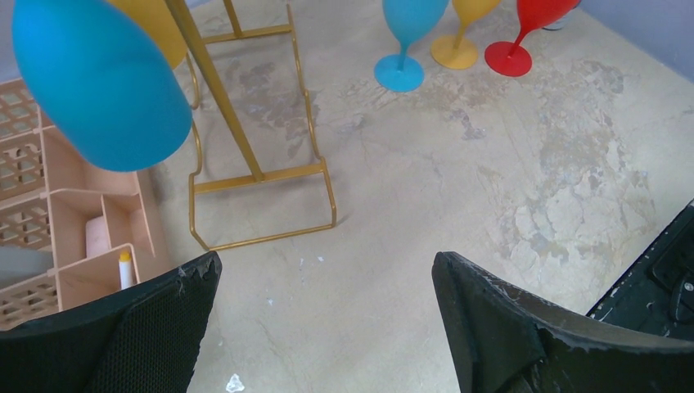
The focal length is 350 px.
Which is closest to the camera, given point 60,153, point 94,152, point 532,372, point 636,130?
point 532,372

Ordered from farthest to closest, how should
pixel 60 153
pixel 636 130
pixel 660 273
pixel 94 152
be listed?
1. pixel 636 130
2. pixel 660 273
3. pixel 60 153
4. pixel 94 152

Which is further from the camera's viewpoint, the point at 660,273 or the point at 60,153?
the point at 660,273

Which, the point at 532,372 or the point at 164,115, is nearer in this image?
the point at 532,372

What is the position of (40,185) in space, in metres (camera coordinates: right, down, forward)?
(-0.372, -0.017, 0.415)

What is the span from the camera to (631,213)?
0.442 meters

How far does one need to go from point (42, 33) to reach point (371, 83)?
0.399 m

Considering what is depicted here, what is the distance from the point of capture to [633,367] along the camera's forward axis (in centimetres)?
5.1

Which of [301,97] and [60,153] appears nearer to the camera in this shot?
[60,153]

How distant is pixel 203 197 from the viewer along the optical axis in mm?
428

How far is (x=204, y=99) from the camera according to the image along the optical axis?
0.492m

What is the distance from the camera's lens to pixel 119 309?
85 millimetres

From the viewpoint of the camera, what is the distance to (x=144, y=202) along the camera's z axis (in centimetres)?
38.1

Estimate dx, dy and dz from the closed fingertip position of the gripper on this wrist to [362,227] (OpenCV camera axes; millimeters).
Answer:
(21, 7, 272)

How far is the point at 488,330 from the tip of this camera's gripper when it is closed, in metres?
0.067

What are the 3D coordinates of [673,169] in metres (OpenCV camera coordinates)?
(0.437, -0.042, 0.474)

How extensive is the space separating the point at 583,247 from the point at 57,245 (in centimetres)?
55.2

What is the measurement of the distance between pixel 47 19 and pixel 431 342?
1.271 ft

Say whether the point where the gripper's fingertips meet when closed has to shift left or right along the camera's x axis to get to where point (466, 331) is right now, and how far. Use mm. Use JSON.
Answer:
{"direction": "right", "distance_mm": 47}

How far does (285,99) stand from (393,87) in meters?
0.157

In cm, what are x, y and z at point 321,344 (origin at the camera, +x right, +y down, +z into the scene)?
(-3.2, 14.9, 36.4)

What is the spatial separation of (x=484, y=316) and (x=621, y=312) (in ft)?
1.286

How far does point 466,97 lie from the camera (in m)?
0.513

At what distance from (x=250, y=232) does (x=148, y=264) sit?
0.113 metres

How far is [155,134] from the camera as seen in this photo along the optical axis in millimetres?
239

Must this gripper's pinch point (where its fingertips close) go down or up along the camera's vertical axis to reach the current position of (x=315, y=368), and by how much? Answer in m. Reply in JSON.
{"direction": "down", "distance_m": 0.145}

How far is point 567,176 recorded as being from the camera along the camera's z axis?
46.2cm
